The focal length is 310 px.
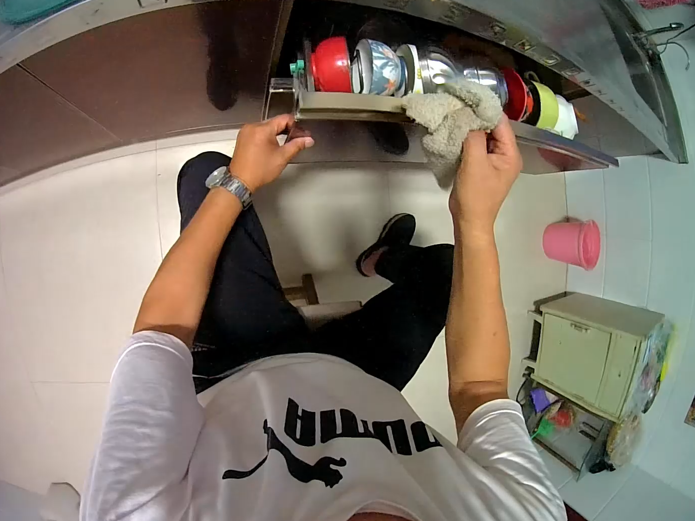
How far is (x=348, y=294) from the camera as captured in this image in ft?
3.224

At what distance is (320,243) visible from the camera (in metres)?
1.041

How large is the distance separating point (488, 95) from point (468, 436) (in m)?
0.361

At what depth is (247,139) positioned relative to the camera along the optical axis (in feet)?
1.200

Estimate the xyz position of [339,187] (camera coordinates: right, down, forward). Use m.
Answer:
(-0.027, -0.251, 1.049)

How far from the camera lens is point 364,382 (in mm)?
384

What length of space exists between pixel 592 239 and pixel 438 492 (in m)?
1.604

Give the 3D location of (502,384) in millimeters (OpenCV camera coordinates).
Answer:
(213, 165, 357)

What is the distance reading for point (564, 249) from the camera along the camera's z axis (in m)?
1.297

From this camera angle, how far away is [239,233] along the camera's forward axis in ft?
1.463

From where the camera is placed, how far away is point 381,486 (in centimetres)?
20.6

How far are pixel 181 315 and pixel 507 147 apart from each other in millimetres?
394

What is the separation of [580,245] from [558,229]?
15.5cm

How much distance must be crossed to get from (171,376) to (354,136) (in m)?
1.029

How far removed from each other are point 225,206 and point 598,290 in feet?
6.165

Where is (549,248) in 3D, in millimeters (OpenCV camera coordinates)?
(1067, -76, 1380)

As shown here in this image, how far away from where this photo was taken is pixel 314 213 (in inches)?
40.63

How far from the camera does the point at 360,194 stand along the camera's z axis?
106.2 cm
